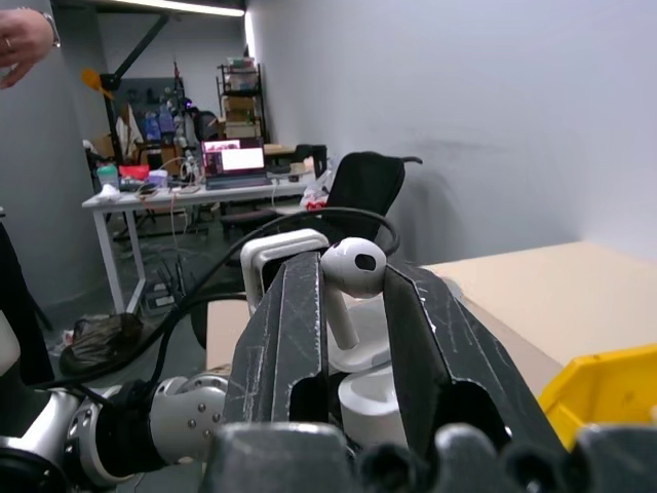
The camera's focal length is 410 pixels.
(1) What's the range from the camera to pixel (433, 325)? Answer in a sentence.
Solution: Pixel (433, 325) lies at roughly 6.8 cm from the camera.
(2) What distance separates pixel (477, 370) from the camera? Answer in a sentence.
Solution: The distance between the camera and pixel (477, 370) comes out to 6.2 cm.
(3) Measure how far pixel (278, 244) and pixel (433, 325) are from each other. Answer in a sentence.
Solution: Pixel (433, 325) lies at a distance from pixel (278, 244) of about 14.0 cm.
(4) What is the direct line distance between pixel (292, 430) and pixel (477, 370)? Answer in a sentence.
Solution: A string stretched from pixel (292, 430) to pixel (477, 370) would measure 3.1 cm.
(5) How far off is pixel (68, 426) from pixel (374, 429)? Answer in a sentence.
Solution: Pixel (68, 426) lies at a distance from pixel (374, 429) of about 22.0 cm.
